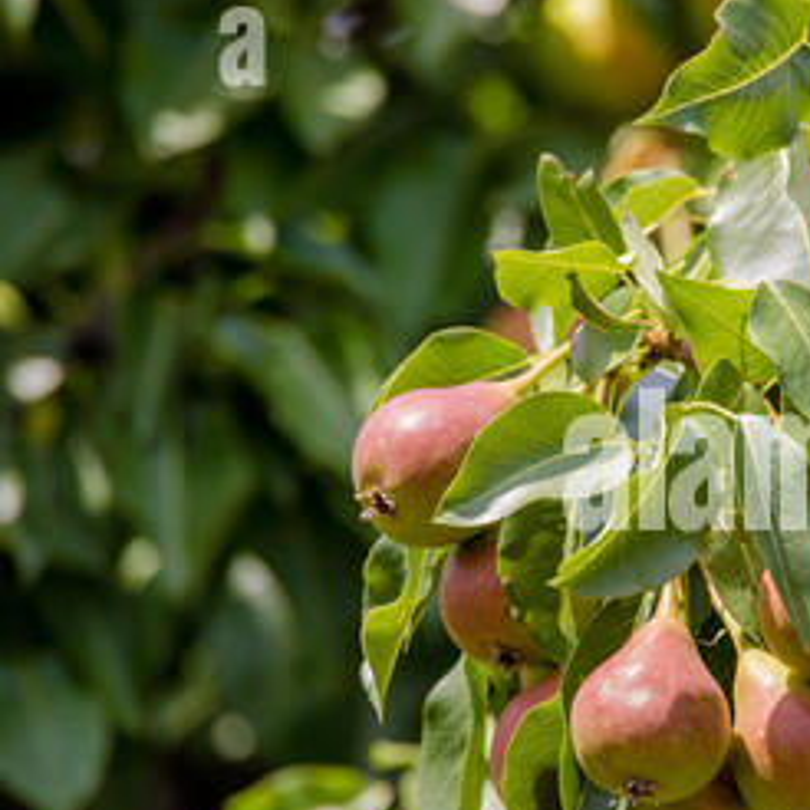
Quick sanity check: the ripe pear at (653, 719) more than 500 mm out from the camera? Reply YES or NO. YES
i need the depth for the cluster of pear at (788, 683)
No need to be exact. ~1081 mm
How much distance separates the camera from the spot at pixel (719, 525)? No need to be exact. ~1072 mm
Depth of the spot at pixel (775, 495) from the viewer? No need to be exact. ~1035 mm
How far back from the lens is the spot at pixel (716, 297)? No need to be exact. ~1104 mm
